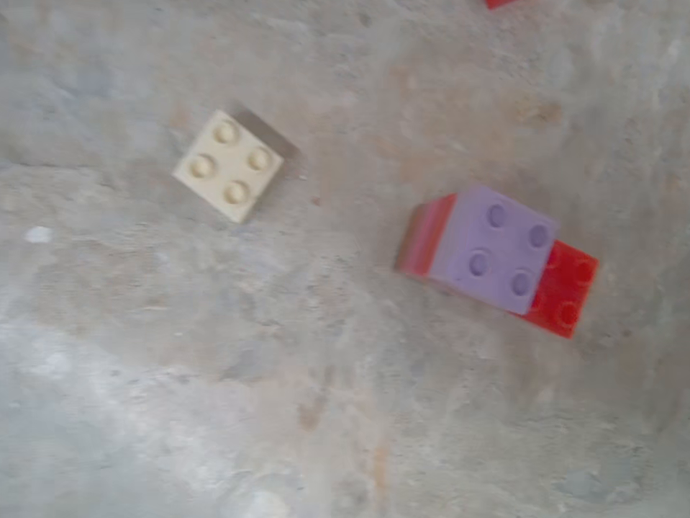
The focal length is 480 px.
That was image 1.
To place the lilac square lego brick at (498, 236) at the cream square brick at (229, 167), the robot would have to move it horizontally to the left in the image.
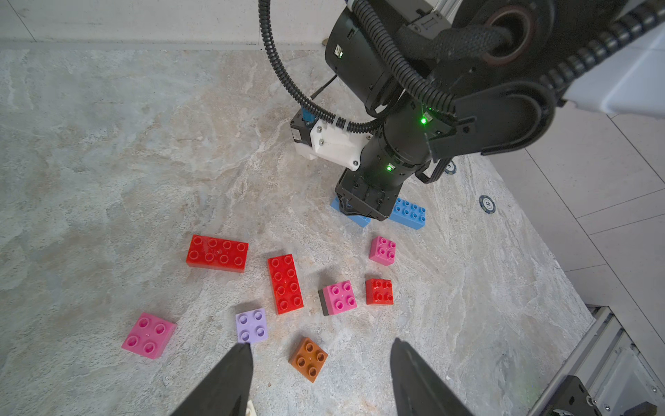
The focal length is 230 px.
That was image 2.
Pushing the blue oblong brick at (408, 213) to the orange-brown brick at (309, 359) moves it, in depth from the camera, closer
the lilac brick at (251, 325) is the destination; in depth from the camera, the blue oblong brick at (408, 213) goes closer
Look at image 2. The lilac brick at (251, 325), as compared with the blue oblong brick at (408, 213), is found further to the left in the image.
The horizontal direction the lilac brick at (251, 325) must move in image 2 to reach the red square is right.
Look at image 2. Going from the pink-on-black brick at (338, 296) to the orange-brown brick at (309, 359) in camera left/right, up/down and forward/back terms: 3.4 centimeters left, 5.3 centimeters down and 3.4 centimeters back.
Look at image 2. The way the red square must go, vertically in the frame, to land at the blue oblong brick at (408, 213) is up.
